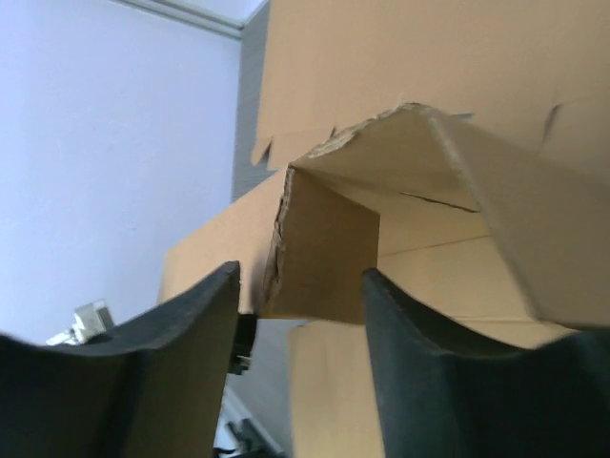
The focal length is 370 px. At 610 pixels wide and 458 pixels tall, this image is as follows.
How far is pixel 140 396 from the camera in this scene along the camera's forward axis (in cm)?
6.3

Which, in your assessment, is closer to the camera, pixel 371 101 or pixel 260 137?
pixel 371 101

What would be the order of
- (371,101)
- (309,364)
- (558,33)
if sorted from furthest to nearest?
(309,364), (371,101), (558,33)

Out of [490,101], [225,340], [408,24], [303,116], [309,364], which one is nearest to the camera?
[225,340]

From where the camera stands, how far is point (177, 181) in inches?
29.51

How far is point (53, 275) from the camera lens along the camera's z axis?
0.648 meters

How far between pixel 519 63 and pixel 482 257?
0.449ft

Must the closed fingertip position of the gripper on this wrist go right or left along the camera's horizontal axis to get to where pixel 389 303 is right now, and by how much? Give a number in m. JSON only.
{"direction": "right", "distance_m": 0.026}

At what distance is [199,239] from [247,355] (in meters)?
0.159

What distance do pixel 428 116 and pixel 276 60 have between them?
549mm

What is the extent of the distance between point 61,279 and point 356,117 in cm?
58.7

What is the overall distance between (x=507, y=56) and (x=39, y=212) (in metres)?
0.712

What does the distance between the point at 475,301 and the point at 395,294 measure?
195 mm

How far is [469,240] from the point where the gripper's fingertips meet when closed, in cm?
18.2

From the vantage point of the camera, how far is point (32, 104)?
2.037ft

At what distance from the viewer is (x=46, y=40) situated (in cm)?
62.5

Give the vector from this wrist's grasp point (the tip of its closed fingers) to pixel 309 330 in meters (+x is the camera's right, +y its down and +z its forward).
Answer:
(0.006, 0.110, 0.320)

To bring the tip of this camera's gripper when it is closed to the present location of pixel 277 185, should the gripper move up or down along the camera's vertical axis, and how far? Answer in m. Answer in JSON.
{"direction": "up", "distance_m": 0.035}

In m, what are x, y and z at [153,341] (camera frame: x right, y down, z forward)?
(-0.030, 0.022, 0.074)

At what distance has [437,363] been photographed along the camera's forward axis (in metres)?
0.066

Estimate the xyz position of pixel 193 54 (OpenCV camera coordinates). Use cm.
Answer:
(-23.0, -35.2, 75.2)

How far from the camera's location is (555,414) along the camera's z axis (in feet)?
0.134

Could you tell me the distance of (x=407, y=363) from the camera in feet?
0.279

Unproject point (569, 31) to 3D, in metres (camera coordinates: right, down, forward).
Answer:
(0.163, -0.122, 0.229)

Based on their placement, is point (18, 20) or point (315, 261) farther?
point (18, 20)

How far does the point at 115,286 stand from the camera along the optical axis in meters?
0.701
